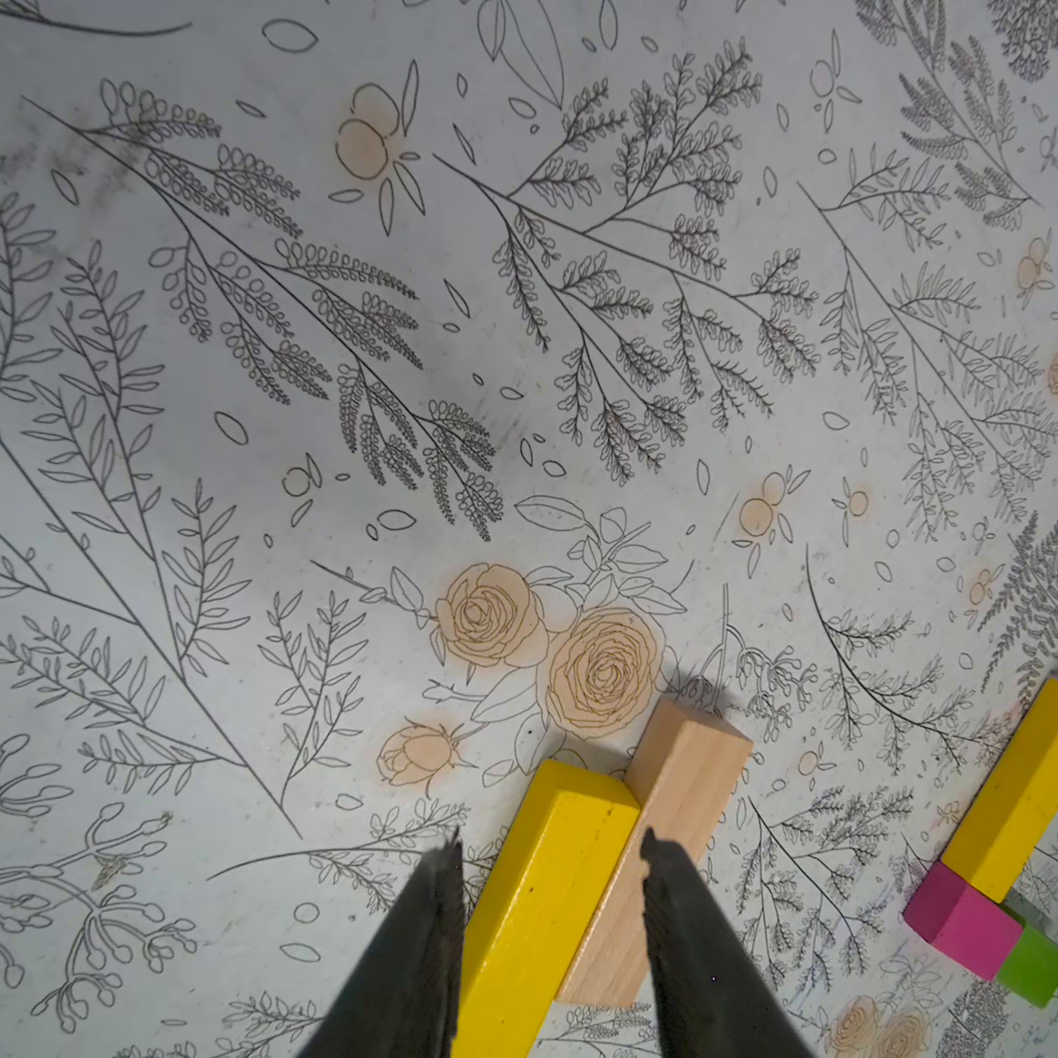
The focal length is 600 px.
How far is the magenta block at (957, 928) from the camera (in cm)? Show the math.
Physical span ≈ 2.9 cm
Edge pixels: (941, 951), (983, 895)
Span in the image = √((983 − 941)² + (951 − 895)²) = 70 px
Depth = focal length × physical span / span in the image = 600 × 2.9 / 70 = 24.9 cm
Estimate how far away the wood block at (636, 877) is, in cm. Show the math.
Physical span ≈ 9.2 cm
Edge pixels: (579, 1004), (710, 714)
Span in the image = √((710 − 579)² + (1004 − 714)²) = 318 px
Depth = focal length × physical span / span in the image = 600 × 9.2 / 318 = 17.4 cm
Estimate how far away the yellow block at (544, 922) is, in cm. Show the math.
Physical span ≈ 3.2 cm
Edge pixels: (481, 893), (580, 939)
Span in the image = √((580 − 481)² + (939 − 893)²) = 109 px
Depth = focal length × physical span / span in the image = 600 × 3.2 / 109 = 17.6 cm
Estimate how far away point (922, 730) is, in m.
0.24
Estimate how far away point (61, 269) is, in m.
0.11
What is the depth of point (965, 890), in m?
0.25
